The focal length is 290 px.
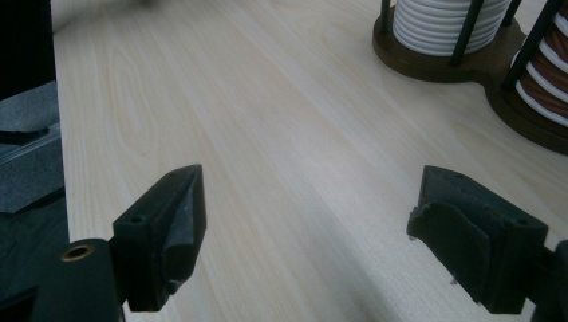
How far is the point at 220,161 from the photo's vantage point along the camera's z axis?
20.7 centimetres

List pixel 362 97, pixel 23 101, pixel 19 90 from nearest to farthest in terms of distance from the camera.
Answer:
pixel 362 97
pixel 19 90
pixel 23 101

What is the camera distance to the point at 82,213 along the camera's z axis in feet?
0.649

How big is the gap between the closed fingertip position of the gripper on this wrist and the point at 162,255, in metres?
0.059

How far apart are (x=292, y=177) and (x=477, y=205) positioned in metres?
0.125

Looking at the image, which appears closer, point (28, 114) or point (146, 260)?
point (146, 260)

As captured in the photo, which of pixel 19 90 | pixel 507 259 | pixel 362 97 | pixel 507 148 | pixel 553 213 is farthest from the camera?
pixel 19 90

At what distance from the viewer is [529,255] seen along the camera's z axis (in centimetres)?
6.4

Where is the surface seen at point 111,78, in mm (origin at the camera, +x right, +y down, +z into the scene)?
(-171, -82, 289)

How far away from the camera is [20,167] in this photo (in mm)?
1130

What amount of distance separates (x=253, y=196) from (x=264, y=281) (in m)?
0.053

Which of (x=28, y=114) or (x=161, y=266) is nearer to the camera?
(x=161, y=266)

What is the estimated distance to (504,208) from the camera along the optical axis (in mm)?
68

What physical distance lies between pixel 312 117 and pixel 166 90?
5.50 inches

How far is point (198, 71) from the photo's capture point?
27.3cm

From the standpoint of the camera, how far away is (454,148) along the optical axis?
7.22 inches

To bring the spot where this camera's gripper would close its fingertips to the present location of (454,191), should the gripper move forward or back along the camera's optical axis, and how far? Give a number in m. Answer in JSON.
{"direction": "back", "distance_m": 0.033}

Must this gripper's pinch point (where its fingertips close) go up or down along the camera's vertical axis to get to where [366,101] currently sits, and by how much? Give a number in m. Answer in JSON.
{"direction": "up", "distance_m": 0.051}

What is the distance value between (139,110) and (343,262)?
0.210 meters

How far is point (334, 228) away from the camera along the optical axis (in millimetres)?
165

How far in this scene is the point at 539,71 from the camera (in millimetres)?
164

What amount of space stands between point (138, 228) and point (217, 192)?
0.129 metres

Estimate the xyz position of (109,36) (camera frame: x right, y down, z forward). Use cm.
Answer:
(-20.4, -14.5, 33.9)

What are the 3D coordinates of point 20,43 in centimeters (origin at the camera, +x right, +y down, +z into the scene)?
(-96.4, -43.0, 106.4)

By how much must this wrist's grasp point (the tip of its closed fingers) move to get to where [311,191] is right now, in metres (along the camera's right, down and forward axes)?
(0.009, 0.012, 0.069)

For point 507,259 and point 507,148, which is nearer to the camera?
point 507,259

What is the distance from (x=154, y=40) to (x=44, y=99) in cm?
144.7
